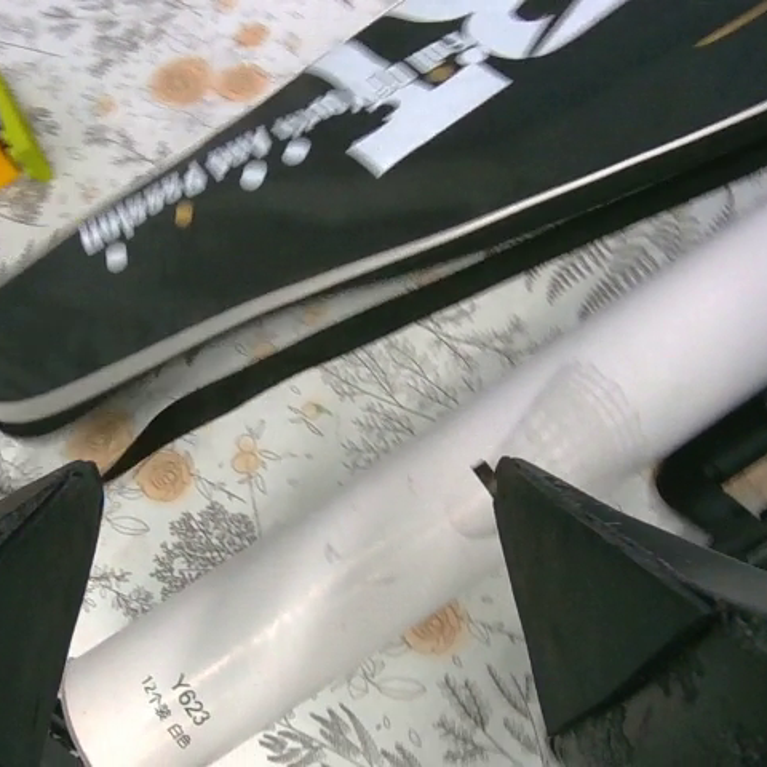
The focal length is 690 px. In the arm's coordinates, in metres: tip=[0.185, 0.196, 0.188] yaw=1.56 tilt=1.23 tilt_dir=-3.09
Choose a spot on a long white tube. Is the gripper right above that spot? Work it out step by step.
Long white tube: pixel (270, 627)
Going straight down, the gripper lands at: (355, 549)
Gap right in the image ≈ -0.033 m
Gap up in the image ≈ -0.027 m
Image right, in the arm's axes = (cos(yaw), sin(yaw)) = (cos(1.56), sin(1.56)) = (0.011, 1.000)
Image up, in the arm's axes = (-sin(yaw), cos(yaw)) = (-1.000, 0.011)
Move = gap right × image right + gap up × image up = -0.033 × (0.011, 1.000) + (-0.027) × (-1.000, 0.011) = (0.027, -0.033) m
New position = tip + move = (0.185, 0.196) + (0.027, -0.033) = (0.212, 0.163) m
Length of the move = √(0.027² + (-0.033)²) = 0.043 m
Lined up (within 0.02 m)? 0.043 ≥ 0.02, so no
